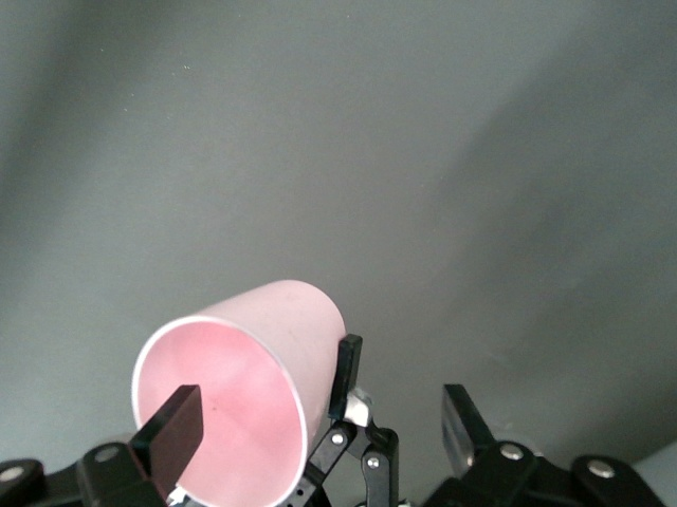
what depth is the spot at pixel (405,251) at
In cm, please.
Depth: 58.4 centimetres.
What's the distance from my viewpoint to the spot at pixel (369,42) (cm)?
It's 48.3 centimetres away.
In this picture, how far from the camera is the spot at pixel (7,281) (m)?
0.649 metres from the camera.
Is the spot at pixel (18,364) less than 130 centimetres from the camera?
yes
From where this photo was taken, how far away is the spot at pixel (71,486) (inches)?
Looks like 4.0 inches.
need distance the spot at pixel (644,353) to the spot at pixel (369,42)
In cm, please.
~60.4 centimetres
